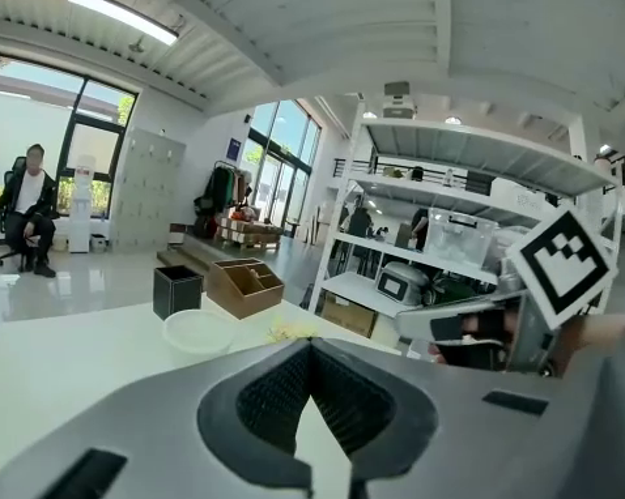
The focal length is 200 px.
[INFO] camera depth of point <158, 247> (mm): 2668
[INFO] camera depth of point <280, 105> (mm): 4611
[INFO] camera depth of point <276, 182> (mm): 5375
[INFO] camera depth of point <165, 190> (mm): 2523
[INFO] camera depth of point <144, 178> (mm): 2193
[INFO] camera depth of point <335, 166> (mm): 7487
